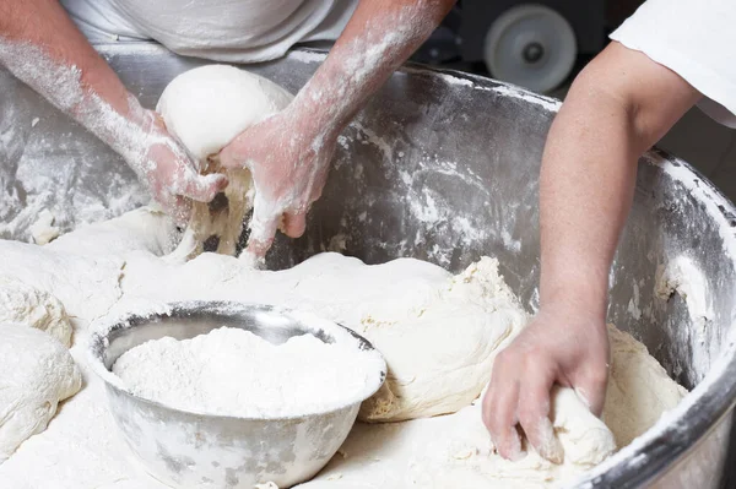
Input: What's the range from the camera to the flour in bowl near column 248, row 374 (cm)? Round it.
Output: 141 cm
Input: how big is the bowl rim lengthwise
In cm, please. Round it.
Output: 30 cm
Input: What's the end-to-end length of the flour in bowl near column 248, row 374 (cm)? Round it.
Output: 26 cm
